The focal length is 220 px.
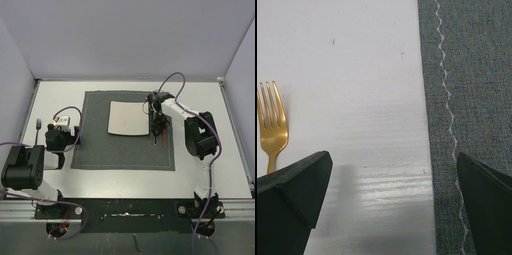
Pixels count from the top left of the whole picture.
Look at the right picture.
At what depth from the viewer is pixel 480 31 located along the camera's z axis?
0.220 metres

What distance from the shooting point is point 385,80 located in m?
0.209

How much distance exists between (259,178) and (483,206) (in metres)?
0.103

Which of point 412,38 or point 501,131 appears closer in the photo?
point 501,131

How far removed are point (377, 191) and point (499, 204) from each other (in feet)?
0.347

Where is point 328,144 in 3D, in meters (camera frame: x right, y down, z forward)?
(-0.048, 0.015, 0.191)

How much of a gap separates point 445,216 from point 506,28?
0.649 ft

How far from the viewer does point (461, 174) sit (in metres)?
0.137

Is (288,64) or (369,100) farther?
(288,64)

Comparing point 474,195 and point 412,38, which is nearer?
point 474,195

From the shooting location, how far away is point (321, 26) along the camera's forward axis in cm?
24.1

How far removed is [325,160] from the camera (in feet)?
0.482

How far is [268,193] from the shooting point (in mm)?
85

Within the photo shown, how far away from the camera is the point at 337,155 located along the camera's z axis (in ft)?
0.612

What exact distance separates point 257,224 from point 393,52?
0.187 metres

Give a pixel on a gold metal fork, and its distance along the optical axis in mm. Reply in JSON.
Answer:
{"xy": [271, 124], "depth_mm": 197}

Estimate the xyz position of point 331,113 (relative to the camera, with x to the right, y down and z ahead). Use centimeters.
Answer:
(-4.8, -1.3, 20.1)

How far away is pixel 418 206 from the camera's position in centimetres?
16.6
